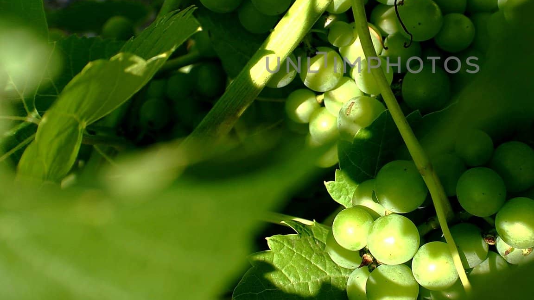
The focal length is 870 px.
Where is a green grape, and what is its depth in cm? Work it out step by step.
Location: (393, 239)
Edge pixels: (368, 240), (419, 239)
Size in the image = √((419 - 368)² + (240 - 239)²) = 51 px
Physical size ≈ 1.4 cm
Depth = focal length × physical size / size in the image = 870 × 1.4 / 51 = 23.9 cm
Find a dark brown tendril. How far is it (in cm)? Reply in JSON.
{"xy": [395, 2], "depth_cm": 26.3}
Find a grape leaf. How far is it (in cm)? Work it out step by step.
Location: (101, 95)
Edge pixels: (19, 175), (191, 8)
Size in the image = √((191 - 19)² + (175 - 8)²) = 240 px
Physical size ≈ 5.8 cm
Depth = focal length × physical size / size in the image = 870 × 5.8 / 240 = 21.0 cm
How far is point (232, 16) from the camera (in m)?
0.287
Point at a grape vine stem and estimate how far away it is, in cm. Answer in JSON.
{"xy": [404, 126], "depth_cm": 23.2}
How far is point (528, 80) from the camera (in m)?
0.146
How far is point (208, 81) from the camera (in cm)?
31.1
